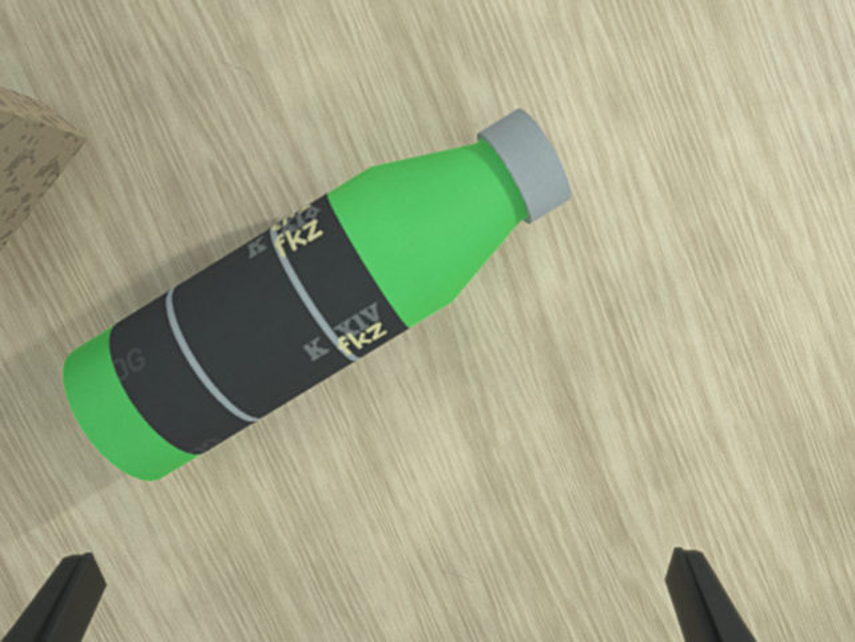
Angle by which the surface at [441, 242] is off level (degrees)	25
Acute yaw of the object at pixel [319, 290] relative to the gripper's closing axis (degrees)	30
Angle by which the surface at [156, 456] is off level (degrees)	43
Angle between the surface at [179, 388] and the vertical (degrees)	83
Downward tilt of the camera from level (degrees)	83
